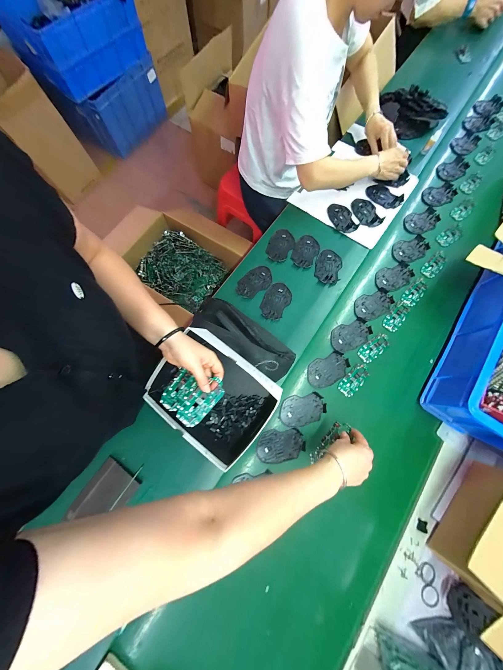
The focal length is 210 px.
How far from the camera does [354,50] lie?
65.6 cm

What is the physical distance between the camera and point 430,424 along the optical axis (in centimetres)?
53.1

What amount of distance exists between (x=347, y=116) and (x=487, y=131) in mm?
489

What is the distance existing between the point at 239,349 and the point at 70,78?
1949 millimetres

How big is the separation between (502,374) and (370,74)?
3.158 ft

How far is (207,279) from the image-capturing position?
1.132 meters

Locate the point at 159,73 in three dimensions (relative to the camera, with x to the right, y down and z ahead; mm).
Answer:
(-692, -1974, 1615)

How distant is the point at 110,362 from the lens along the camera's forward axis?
255 millimetres

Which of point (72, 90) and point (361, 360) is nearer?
point (361, 360)

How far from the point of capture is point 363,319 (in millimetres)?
603

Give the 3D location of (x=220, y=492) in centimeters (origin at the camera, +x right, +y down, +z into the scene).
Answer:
(-4.1, 20.9, 28.3)

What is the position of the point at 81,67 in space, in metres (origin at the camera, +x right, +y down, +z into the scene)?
(-0.984, -1.543, 1.238)

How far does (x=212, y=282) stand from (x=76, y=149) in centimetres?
129.3

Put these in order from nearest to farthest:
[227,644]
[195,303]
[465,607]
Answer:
[465,607]
[227,644]
[195,303]

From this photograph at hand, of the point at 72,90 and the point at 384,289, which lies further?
the point at 72,90

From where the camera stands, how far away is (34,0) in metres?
1.128

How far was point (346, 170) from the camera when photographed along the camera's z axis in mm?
578

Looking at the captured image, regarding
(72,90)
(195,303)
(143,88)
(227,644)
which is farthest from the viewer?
(143,88)

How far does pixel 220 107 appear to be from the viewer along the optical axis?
1132 millimetres

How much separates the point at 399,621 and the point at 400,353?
55.8cm

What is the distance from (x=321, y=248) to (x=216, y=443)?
2.027ft

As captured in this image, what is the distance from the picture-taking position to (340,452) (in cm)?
37.5

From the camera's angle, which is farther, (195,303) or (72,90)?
(72,90)
